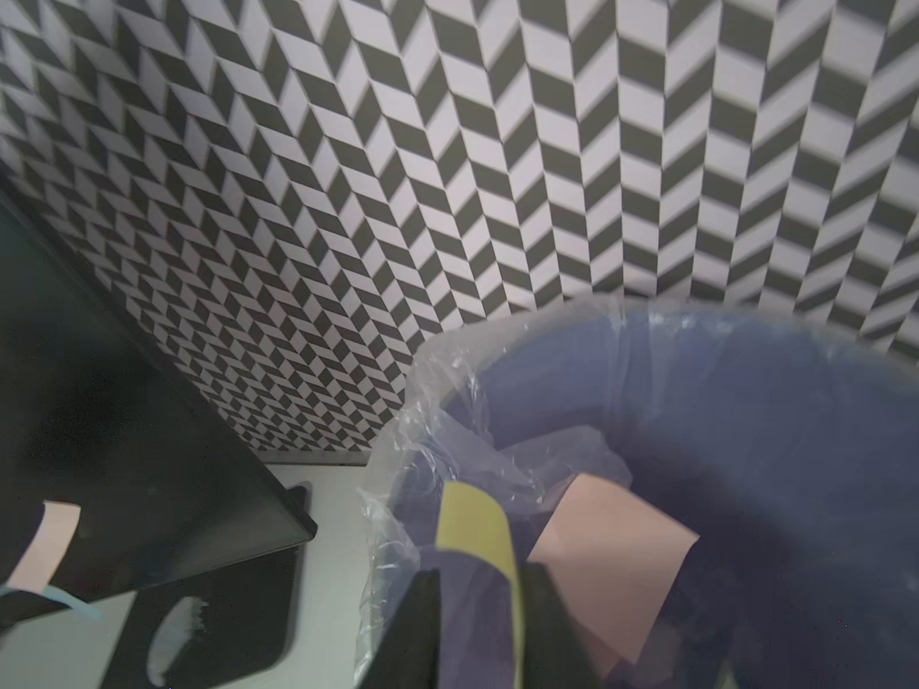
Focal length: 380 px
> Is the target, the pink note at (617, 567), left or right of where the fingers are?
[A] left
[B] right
[B] right
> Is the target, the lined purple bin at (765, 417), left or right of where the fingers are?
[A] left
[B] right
[B] right
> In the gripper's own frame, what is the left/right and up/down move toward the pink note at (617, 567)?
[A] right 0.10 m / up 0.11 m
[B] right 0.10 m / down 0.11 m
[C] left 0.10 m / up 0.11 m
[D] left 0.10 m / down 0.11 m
[B] right 0.10 m / down 0.11 m
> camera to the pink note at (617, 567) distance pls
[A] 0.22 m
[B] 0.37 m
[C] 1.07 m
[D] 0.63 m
[A] 0.22 m
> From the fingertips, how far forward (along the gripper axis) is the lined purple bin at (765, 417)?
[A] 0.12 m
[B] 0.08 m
[A] 0.12 m
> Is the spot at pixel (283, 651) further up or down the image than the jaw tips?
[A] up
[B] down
[B] down
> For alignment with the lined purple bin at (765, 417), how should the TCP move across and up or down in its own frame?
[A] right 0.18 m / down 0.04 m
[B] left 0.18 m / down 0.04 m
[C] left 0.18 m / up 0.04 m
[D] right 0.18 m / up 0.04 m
[A] right 0.18 m / down 0.04 m
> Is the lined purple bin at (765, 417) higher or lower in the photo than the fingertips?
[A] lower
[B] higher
[B] higher
